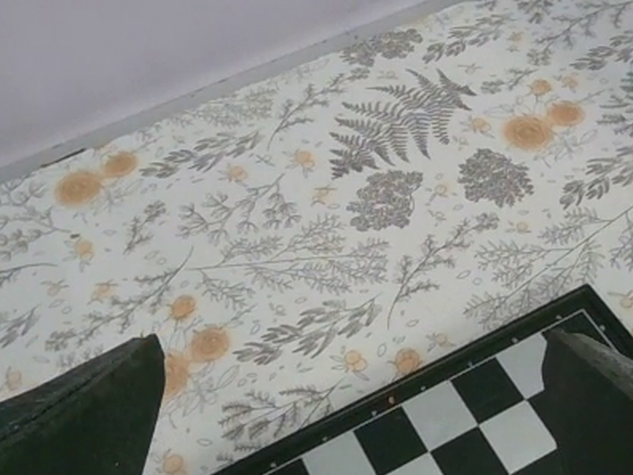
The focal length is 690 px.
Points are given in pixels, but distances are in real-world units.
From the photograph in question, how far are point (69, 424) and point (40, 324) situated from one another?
0.458 meters

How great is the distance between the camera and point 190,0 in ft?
1.971

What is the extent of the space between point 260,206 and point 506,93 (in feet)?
0.801

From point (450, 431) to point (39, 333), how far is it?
311mm

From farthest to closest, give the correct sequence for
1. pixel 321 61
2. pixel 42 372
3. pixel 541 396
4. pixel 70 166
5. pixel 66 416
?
pixel 321 61 → pixel 70 166 → pixel 42 372 → pixel 541 396 → pixel 66 416

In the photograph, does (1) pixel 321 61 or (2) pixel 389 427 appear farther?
(1) pixel 321 61

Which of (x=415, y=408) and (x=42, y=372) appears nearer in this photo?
(x=415, y=408)

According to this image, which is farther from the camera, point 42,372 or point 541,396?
point 42,372

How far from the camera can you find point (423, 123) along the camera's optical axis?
1.971ft

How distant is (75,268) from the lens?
0.554 metres

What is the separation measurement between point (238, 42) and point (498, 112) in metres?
0.250

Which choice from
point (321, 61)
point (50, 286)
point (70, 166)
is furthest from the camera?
point (321, 61)

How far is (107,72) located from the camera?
618 millimetres

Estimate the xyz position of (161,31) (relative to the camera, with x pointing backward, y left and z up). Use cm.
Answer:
(-61.1, 13.3, 17.9)

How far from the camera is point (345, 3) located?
67.5 centimetres

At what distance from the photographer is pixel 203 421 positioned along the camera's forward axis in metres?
0.465

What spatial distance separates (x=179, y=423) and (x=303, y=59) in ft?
1.206

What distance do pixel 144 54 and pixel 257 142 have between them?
0.419ft

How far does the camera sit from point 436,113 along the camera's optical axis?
60.6cm

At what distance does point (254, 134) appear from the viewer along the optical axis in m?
0.617

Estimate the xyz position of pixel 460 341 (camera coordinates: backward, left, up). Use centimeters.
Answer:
(-47.6, -10.2, -7.4)

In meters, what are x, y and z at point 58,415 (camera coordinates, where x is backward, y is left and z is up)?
(-0.099, 0.037, -0.025)

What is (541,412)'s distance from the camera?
0.419 m
